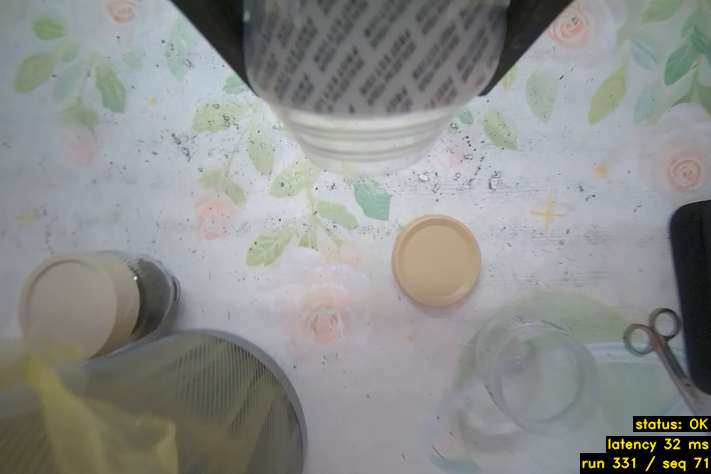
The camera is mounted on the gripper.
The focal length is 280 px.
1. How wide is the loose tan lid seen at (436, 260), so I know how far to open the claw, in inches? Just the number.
3.2
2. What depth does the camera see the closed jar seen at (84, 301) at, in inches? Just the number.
8.5
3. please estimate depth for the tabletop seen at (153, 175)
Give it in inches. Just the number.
11.3
